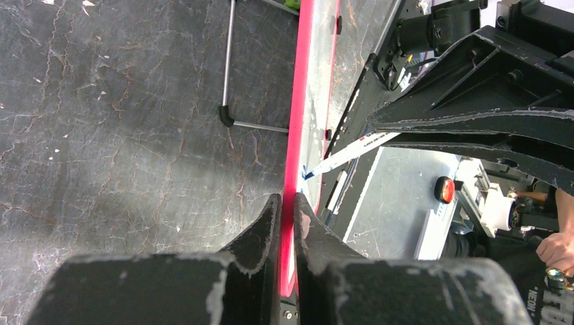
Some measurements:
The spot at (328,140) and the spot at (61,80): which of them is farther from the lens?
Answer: spot at (328,140)
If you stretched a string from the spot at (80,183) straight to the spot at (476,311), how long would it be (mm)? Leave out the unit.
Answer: 299
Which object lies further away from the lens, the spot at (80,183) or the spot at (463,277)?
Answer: spot at (80,183)
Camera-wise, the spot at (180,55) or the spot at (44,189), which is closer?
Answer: spot at (44,189)
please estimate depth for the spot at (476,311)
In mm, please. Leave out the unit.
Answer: 32
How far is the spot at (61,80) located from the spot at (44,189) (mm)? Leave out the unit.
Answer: 90
